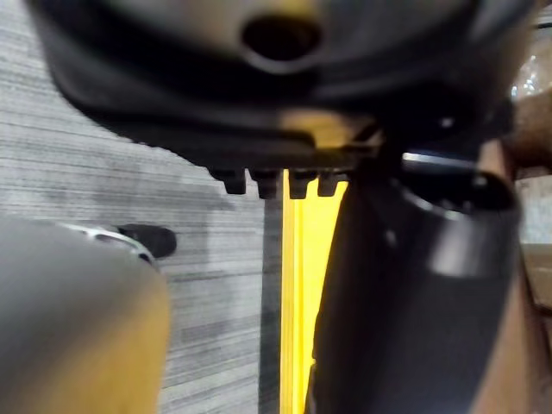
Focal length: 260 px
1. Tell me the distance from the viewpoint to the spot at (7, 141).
around 18.3 inches
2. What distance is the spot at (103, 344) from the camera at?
around 2.9 inches
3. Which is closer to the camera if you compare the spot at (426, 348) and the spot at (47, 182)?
the spot at (426, 348)
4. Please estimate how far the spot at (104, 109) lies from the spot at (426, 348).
around 3.1 inches
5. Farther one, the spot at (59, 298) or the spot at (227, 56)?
the spot at (59, 298)
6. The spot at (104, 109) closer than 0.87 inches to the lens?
no
